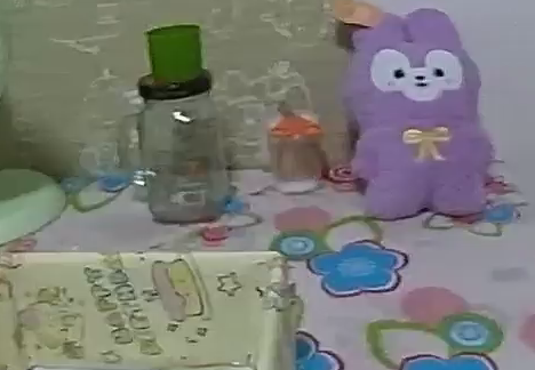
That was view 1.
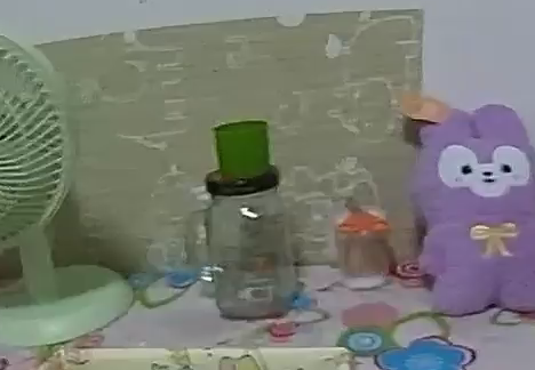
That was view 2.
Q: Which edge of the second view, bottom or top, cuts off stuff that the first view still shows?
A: bottom
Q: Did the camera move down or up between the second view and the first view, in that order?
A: down
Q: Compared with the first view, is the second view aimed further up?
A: yes
